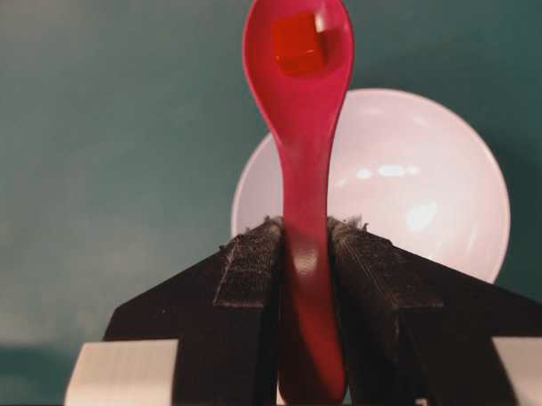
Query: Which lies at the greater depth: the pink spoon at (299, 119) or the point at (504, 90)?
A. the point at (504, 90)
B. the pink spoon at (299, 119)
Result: A
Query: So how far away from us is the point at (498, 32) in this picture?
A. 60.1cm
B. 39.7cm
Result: B
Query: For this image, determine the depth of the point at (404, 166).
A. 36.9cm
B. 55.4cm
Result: A
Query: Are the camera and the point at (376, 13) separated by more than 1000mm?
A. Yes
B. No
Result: B
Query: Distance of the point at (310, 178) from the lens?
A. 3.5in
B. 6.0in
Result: B
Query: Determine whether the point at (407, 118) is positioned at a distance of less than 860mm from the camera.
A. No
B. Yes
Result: B
